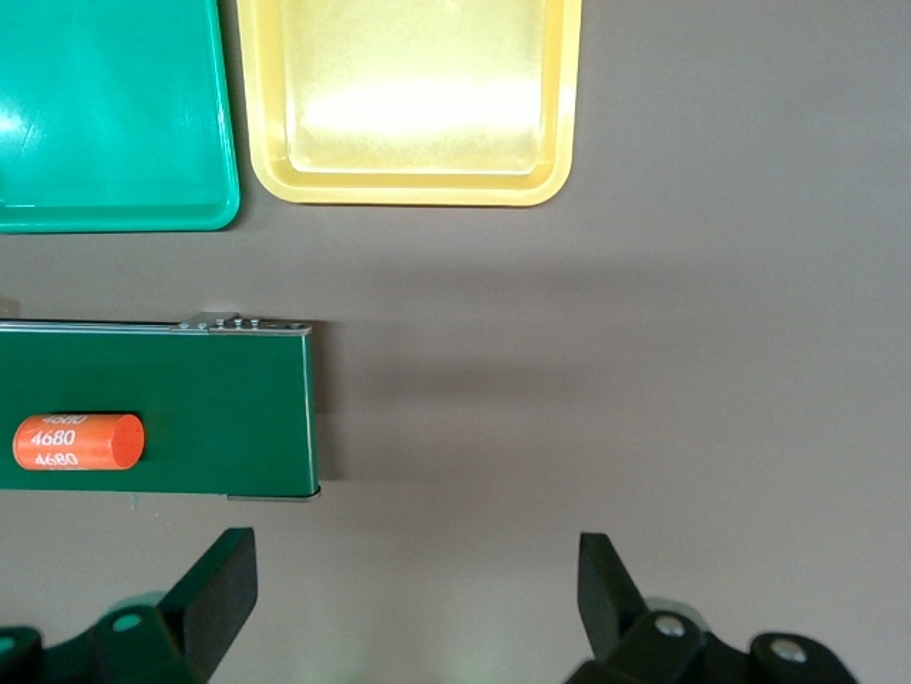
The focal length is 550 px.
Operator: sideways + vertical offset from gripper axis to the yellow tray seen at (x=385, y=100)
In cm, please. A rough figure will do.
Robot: Left 5 cm, up 23 cm.
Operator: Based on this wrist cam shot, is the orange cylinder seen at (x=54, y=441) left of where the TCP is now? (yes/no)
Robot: Yes.
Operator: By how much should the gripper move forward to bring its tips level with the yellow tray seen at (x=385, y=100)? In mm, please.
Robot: 328 mm.
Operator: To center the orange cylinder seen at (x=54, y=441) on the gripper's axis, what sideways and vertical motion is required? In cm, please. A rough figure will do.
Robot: Left 31 cm, down 5 cm.
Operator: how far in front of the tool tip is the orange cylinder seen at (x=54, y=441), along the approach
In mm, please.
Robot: 272 mm.
